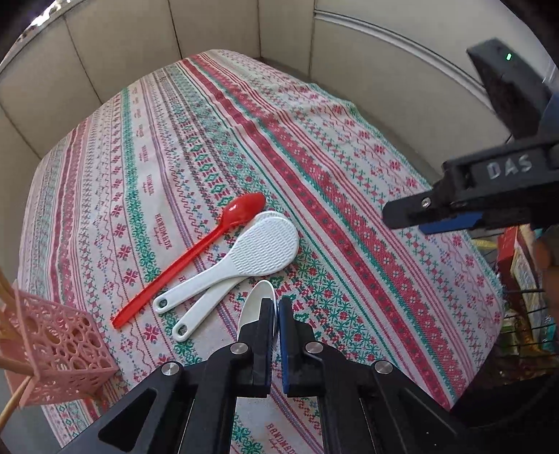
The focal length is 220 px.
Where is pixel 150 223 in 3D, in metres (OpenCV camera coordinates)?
(-0.130, -0.006, 0.197)

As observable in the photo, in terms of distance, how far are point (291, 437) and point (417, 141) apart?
30.26 inches

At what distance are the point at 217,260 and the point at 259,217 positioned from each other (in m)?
0.05

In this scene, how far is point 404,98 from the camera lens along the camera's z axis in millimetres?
514

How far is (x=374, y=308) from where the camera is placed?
16.4 centimetres

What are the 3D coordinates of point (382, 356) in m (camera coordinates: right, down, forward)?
(0.086, 0.105, 0.147)

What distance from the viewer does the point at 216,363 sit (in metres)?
0.07

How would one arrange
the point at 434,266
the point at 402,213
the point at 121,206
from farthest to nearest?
the point at 121,206
the point at 434,266
the point at 402,213

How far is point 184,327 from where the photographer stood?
0.16m

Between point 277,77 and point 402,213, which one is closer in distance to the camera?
point 402,213

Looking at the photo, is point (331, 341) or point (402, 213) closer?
point (402, 213)

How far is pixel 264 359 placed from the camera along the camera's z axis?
0.230ft

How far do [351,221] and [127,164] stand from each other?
0.966ft

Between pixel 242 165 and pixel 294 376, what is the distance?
209mm

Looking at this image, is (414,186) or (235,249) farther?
(414,186)

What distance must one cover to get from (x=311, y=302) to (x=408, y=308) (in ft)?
0.30

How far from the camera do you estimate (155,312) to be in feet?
0.53

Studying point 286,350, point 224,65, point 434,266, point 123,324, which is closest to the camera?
point 286,350

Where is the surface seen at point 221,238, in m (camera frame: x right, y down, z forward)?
(-0.052, 0.010, 0.193)

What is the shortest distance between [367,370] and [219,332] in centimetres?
12.7

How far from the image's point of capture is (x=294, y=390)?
60 millimetres

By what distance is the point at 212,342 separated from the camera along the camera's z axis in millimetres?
152

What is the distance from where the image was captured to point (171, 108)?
0.990ft
